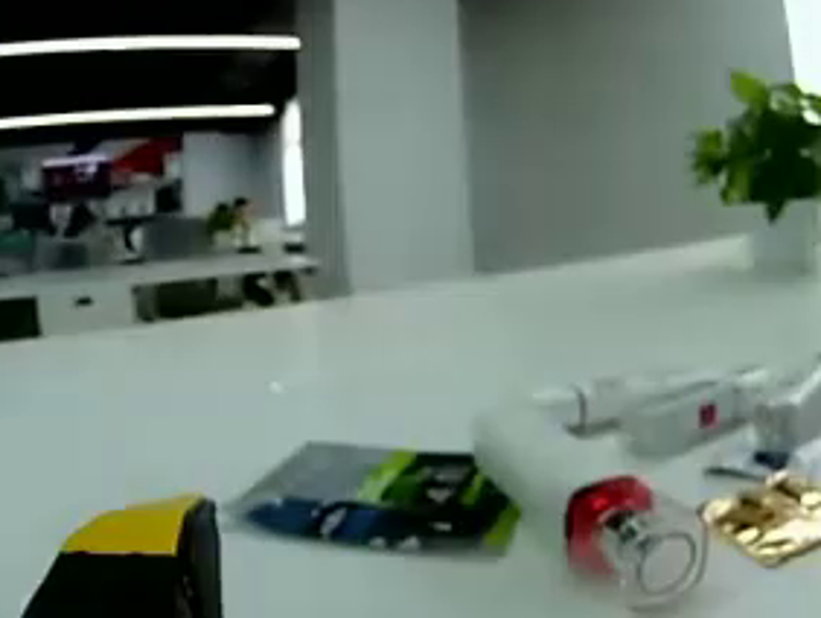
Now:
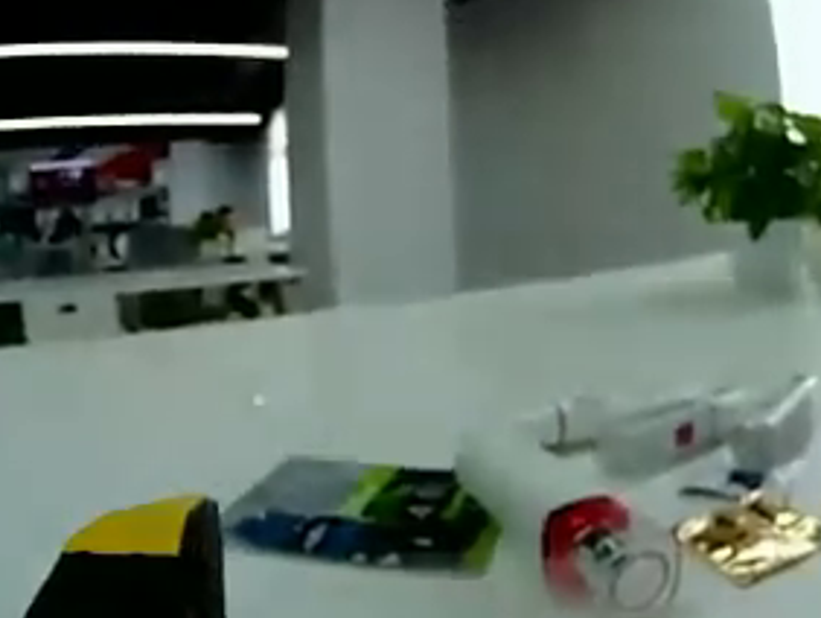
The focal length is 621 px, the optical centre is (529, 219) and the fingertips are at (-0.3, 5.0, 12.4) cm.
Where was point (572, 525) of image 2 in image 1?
[594, 506]
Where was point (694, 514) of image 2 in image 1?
[719, 495]
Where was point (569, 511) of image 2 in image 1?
[591, 493]
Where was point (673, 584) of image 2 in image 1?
[700, 565]
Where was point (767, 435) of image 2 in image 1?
[790, 415]
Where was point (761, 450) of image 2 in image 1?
[785, 429]
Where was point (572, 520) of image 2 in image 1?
[594, 501]
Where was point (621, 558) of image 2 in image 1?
[646, 539]
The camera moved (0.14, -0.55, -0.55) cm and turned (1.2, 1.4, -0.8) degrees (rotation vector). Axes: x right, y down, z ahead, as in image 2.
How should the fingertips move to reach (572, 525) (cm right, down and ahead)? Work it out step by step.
Same point in image 1: (594, 506)
Lens distortion: too large to triangulate
Estimated depth ≈ 24.3 cm
Right of the camera ≈ 1.8 cm
Down from the camera ≈ 13.1 cm
Offset = (right, down, depth) - fingertips = (1.8, 13.1, 24.3) - (-0.3, 5.0, 12.4) = (2.1, 8.1, 11.9) cm
Between the fingers? no
